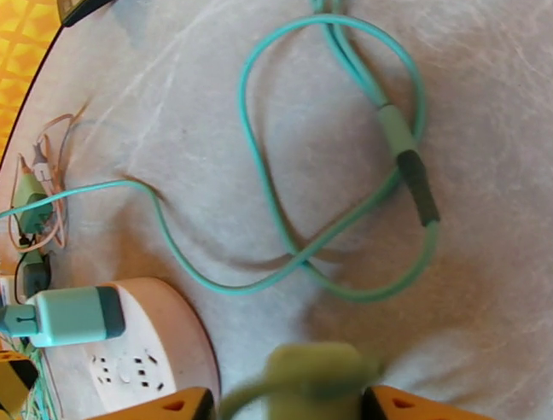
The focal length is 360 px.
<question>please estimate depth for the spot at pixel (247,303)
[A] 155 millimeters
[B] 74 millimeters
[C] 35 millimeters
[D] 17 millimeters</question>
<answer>A</answer>
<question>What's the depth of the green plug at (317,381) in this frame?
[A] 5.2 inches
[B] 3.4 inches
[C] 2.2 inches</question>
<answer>B</answer>
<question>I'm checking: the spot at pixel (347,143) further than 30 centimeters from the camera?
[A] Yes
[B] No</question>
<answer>B</answer>
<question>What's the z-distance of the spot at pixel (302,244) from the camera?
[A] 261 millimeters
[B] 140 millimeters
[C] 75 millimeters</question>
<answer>B</answer>
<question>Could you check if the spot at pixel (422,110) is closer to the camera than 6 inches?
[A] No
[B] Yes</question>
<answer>B</answer>
